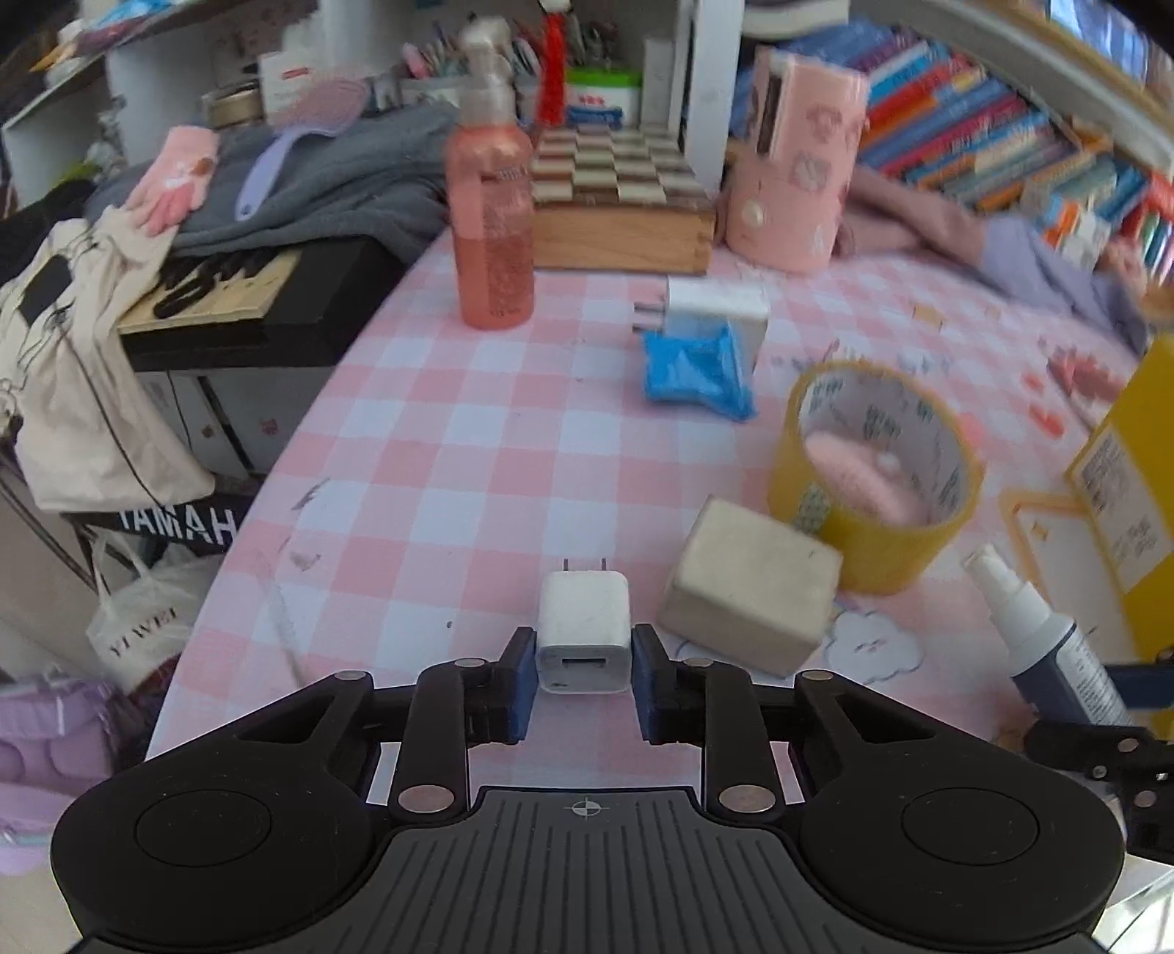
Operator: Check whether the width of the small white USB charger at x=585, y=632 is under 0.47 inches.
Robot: no
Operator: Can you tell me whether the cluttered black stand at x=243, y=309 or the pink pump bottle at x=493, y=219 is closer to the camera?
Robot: the pink pump bottle
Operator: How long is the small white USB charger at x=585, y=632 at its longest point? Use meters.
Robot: 0.034 meters
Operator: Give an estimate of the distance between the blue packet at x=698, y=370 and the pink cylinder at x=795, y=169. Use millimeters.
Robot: 191 millimeters
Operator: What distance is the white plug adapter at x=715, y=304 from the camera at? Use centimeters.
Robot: 24.3 centimeters
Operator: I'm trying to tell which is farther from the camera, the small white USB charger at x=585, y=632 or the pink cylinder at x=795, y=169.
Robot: the pink cylinder
